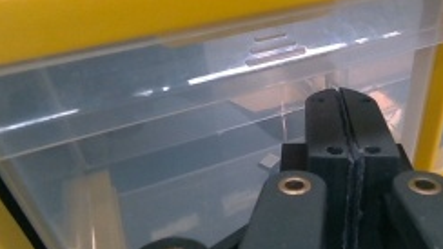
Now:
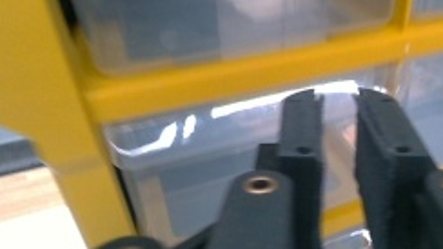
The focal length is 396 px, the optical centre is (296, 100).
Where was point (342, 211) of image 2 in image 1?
hidden
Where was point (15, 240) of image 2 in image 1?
out of view
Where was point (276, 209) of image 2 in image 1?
on the gripper
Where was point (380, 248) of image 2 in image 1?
on the gripper
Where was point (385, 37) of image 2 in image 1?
out of view
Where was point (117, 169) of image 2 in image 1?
out of view
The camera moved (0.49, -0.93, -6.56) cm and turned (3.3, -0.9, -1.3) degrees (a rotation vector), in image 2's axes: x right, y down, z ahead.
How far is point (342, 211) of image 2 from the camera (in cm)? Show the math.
Match in image 1: hidden, so can't triangulate
Depth by eye ≈ 20.3 cm
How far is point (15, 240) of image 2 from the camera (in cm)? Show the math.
Match in image 1: out of view, so can't triangulate
Depth by eye ≈ 33.2 cm
